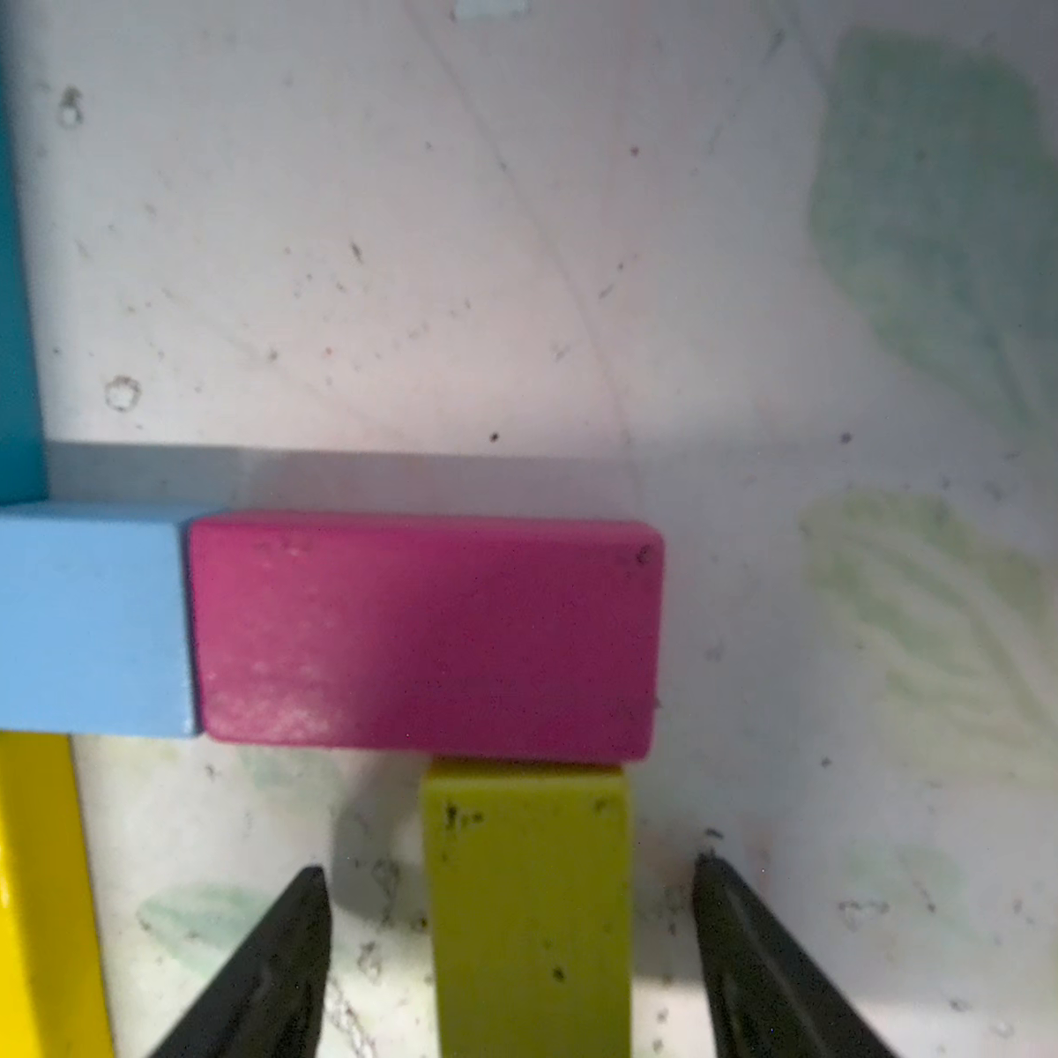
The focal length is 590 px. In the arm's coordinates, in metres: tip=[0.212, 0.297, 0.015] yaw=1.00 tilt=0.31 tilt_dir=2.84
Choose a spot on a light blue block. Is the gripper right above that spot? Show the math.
Light blue block: at (10, 619)
Where the gripper would land: (520, 882)
Error right in the image ≈ -0.067 m
Error up in the image ≈ 0.043 m
Image right, in the arm's axes = (cos(yaw), sin(yaw)) = (cos(1.00), sin(1.00)) = (0.540, 0.841)
Image up, in the arm's axes = (-sin(yaw), cos(yaw)) = (-0.841, 0.540)
Move = error right * image right + error up * image up = -0.067 * (0.540, 0.841) + 0.043 * (-0.841, 0.540) = (-0.072, -0.033) m
Target = tip + move = (0.212, 0.297) + (-0.072, -0.033) = (0.140, 0.264) m
Distance to move = sqrt((-0.072)^2 + (-0.033)^2) = 0.079 m
Lined up (within 0.02 m)? 0.079 >= 0.02, so no
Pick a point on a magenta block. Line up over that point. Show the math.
Magenta block: at (463, 637)
Where the gripper would land: (520, 882)
Error right in the image ≈ -0.008 m
Error up in the image ≈ 0.041 m
Image right, in the arm's axes = (cos(yaw), sin(yaw)) = (cos(1.00), sin(1.00)) = (0.540, 0.841)
Image up, in the arm's axes = (-sin(yaw), cos(yaw)) = (-0.841, 0.540)
Move = error right * image right + error up * image up = -0.008 * (0.540, 0.841) + 0.041 * (-0.841, 0.540) = (-0.039, 0.015) m
Target = tip + move = (0.212, 0.297) + (-0.039, 0.015) = (0.173, 0.312) m
Distance to move = sqrt((-0.039)^2 + 0.015^2) = 0.042 m
Lined up before moving (within 0.02 m)? 0.042 >= 0.02, so no
